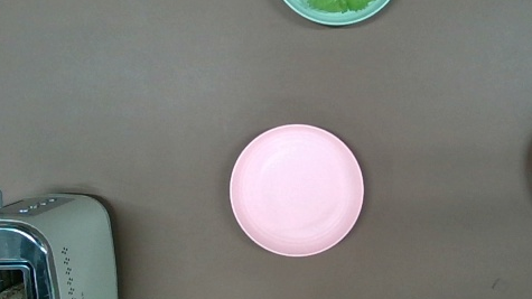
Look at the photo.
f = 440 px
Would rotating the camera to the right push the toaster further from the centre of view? Yes
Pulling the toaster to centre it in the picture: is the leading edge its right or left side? Right
